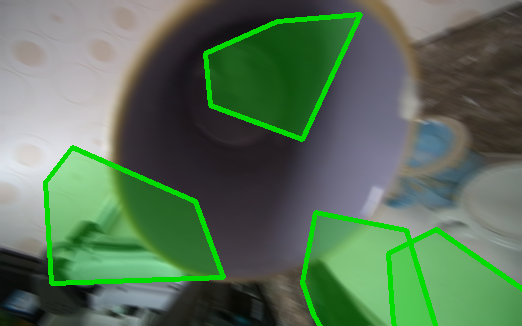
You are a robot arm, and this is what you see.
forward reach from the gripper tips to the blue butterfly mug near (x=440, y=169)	11 cm
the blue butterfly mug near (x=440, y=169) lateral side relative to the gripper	Right
